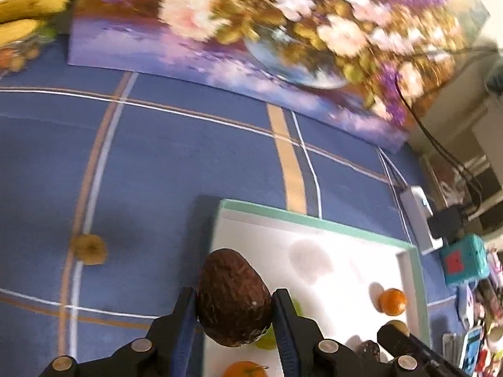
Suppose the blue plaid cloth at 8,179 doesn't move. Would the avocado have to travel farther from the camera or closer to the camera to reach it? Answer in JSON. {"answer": "farther"}
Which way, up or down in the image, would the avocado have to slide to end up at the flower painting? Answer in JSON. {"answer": "up"}
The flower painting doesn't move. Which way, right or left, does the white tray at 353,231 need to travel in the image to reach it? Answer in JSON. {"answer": "left"}
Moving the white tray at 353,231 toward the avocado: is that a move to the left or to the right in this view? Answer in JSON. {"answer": "left"}
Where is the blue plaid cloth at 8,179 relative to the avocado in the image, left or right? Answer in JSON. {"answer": "left"}
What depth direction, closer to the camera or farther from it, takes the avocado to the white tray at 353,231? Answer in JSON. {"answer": "farther"}
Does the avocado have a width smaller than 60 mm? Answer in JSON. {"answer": true}
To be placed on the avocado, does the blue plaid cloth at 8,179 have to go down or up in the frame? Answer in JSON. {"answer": "down"}
